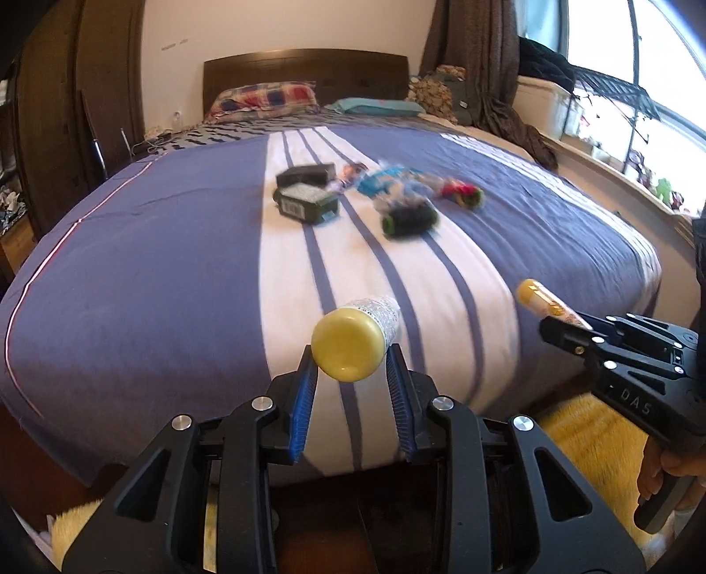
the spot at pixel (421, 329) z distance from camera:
19 centimeters
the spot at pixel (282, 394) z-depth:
8 centimeters
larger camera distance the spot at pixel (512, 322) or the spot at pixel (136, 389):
the spot at pixel (512, 322)
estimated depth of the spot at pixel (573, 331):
13 centimeters
